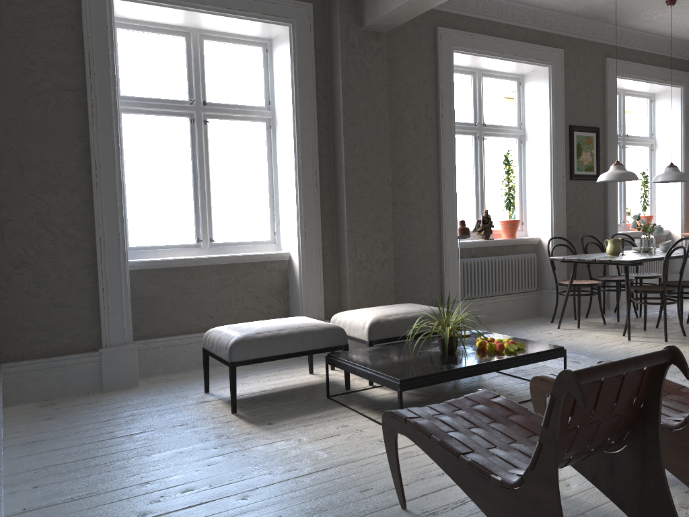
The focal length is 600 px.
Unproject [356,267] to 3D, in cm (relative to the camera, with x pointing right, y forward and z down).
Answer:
(-12, 509, 8)

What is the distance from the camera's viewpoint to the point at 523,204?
6.92 m

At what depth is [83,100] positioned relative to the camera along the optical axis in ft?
13.5

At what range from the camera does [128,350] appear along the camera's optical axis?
168 inches

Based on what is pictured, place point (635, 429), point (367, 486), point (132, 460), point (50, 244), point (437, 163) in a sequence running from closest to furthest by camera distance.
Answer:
point (635, 429), point (367, 486), point (132, 460), point (50, 244), point (437, 163)

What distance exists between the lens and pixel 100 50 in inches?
163

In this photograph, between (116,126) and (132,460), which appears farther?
(116,126)

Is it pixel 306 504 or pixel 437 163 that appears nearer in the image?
pixel 306 504

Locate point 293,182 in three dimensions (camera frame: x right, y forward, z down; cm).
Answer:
(-65, 502, -64)

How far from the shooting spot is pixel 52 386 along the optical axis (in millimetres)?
4068

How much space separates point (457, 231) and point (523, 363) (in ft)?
3.33

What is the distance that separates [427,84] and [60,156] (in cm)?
325

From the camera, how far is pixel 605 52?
23.0 feet

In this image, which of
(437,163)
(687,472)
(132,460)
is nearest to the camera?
(687,472)

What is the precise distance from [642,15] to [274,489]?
21.0 ft

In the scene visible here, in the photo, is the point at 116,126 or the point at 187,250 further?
the point at 187,250

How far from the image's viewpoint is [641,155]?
45.6 ft

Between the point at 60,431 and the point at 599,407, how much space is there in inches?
118

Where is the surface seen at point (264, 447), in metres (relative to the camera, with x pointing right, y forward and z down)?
(-0.54, 3.05, 0.97)

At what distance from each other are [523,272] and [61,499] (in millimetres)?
5125

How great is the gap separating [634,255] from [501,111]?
250 inches

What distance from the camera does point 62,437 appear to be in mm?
3297

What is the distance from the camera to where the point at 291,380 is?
171 inches
